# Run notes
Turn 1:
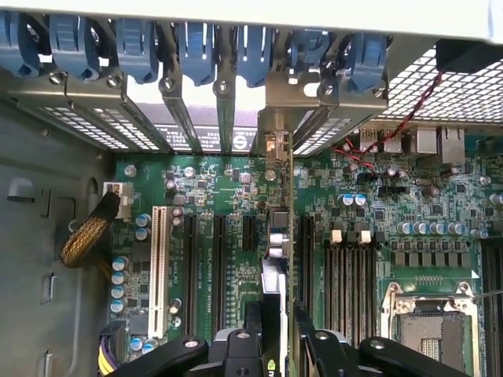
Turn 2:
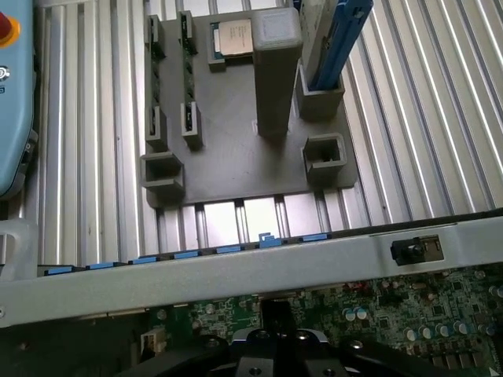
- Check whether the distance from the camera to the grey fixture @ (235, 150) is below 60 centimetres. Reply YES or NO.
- YES.
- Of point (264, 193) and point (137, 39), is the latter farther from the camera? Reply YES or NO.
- YES.
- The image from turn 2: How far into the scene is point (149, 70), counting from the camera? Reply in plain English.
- It's about 31.6 centimetres away.
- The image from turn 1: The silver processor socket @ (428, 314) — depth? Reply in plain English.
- The camera is 22.6 centimetres from the silver processor socket @ (428, 314).
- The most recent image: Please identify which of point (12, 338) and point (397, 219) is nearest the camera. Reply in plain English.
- Closer: point (12, 338)
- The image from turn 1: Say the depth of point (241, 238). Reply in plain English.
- Estimated at 22.2 centimetres.
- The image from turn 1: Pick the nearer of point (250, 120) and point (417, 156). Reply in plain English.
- Point (250, 120) is closest.
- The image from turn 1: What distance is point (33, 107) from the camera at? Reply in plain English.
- Approximately 12.3 centimetres.
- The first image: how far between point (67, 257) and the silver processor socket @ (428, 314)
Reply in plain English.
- Roughly 24.0 centimetres in a straight line.
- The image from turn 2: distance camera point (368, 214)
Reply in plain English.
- It's roughly 29.6 centimetres from the lens.
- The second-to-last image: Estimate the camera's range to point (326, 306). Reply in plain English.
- It's roughly 22.1 centimetres from the lens.
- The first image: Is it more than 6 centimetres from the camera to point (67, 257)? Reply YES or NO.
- YES.
